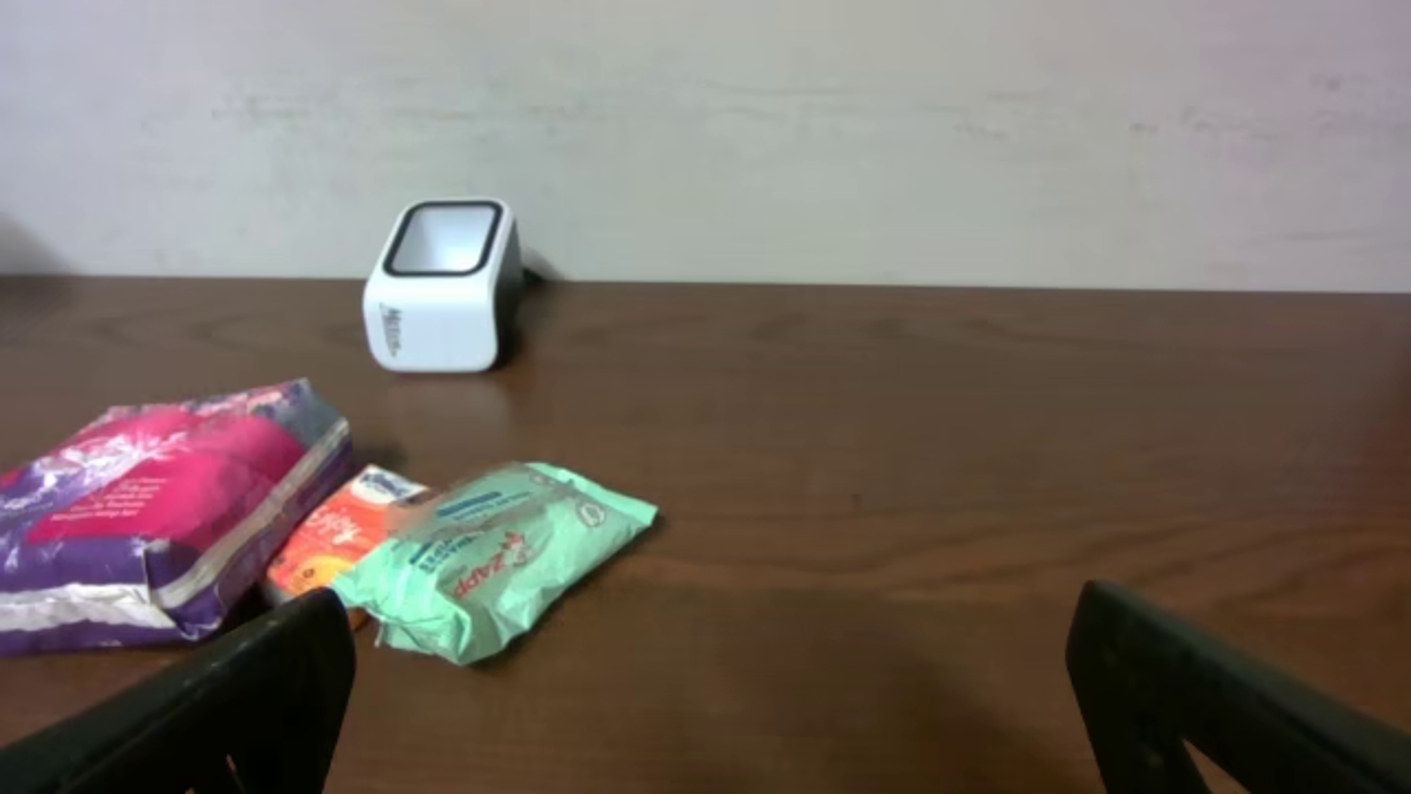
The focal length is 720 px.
With col = 1 - int(2 * x / width), which index would the packet at (340, 532) get, column 1 or column 0?
[A] column 0 [B] column 1
=> B
Would the packet at (340, 532) get closer to the centre if the camera's view shifted right?
[A] no [B] yes
=> A
